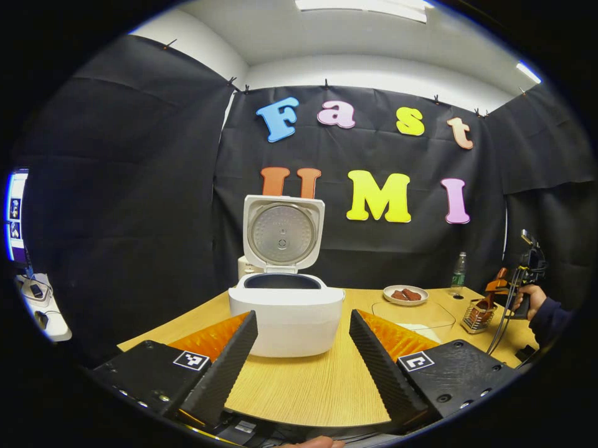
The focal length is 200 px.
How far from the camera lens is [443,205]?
35.01 inches

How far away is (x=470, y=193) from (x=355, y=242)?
808 mm

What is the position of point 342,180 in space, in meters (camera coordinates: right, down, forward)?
(0.229, -0.264, 1.008)

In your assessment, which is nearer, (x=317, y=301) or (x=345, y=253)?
(x=317, y=301)

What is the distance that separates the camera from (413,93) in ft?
3.067

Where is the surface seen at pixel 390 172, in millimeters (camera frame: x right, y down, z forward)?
(494, -326, 970)

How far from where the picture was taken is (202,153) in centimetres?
93.7

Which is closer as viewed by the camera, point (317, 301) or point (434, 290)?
point (317, 301)

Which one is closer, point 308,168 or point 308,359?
point 308,359

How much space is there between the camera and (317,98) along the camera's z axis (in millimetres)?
1021

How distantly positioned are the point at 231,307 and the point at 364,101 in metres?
1.354

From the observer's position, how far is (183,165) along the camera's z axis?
843 mm

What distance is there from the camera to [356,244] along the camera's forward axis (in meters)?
0.975

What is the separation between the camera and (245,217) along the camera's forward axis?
545mm

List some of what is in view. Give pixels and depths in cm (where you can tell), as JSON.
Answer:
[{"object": "table", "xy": [312, 392]}, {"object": "rice cooker", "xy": [286, 308], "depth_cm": 31.1}, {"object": "chopstick holder", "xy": [477, 316]}]

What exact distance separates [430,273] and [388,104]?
120.1cm

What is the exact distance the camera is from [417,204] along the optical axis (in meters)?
0.935

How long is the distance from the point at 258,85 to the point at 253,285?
143.4 cm
